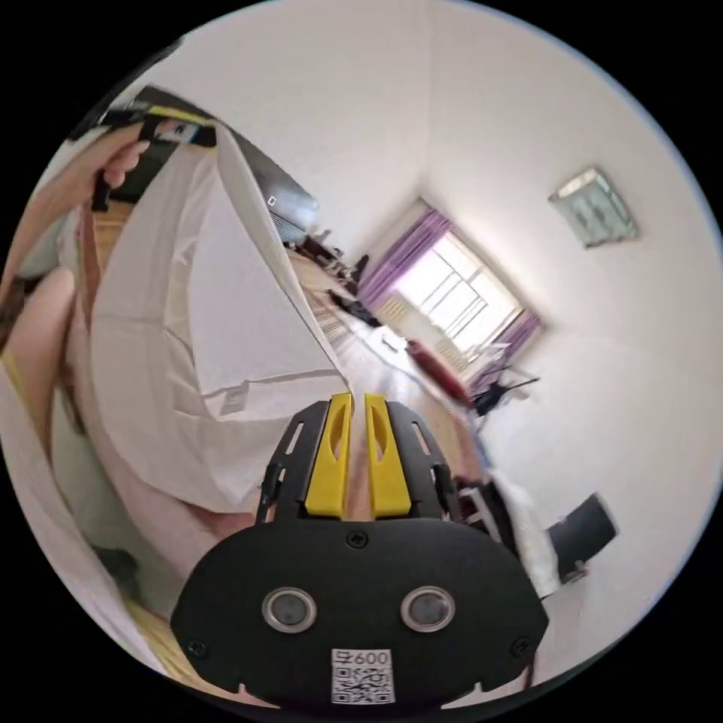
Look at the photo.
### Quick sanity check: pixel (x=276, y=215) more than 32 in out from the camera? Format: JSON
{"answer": true}

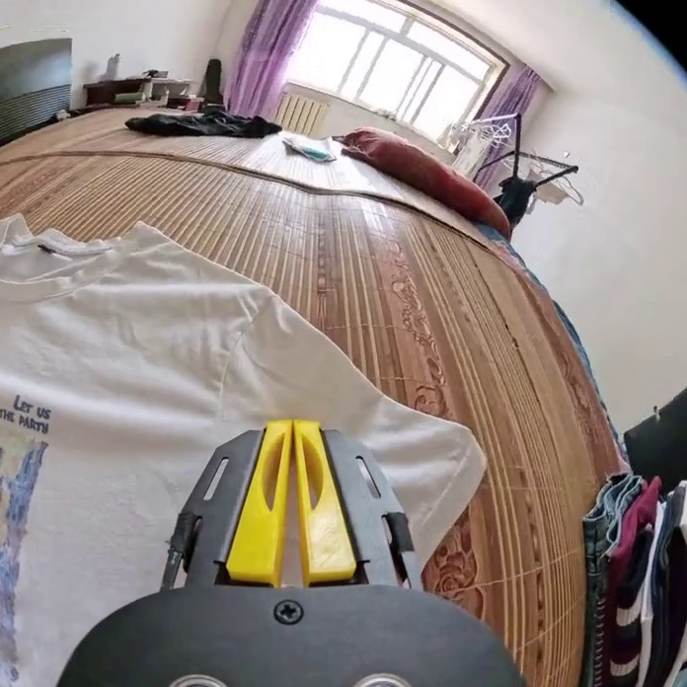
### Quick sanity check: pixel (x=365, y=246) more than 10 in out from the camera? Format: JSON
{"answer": true}

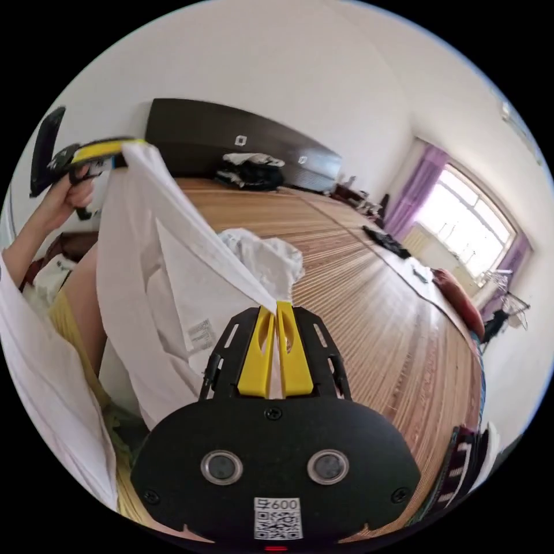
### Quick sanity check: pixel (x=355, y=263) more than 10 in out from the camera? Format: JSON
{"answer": true}

